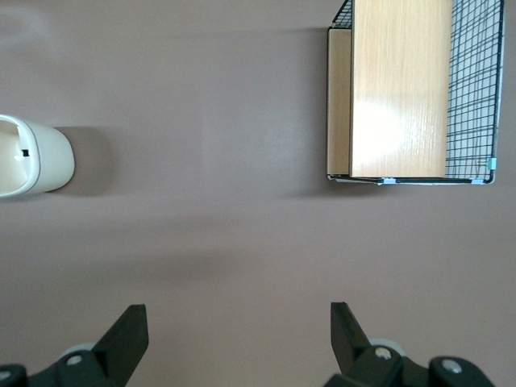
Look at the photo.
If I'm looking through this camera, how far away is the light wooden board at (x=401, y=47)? 48.3 cm
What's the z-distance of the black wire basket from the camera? 44.2 cm
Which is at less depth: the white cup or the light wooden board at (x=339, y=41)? the white cup
